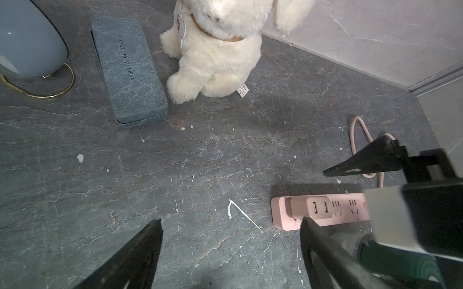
The separation between the fingertips and the pink plug cube measures 155 mm.
The distance separating the blue-grey case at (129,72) from the fingertips is 233 mm.
